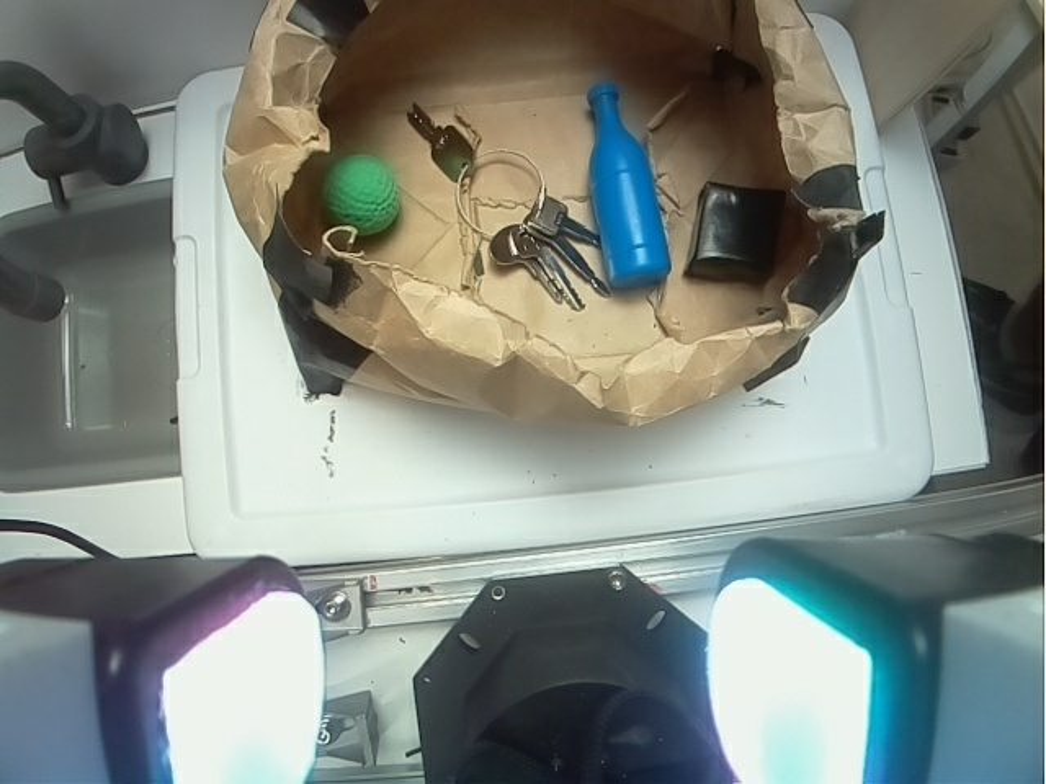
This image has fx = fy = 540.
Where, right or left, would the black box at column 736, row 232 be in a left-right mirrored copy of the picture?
left
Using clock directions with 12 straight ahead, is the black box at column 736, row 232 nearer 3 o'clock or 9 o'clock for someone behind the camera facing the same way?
3 o'clock
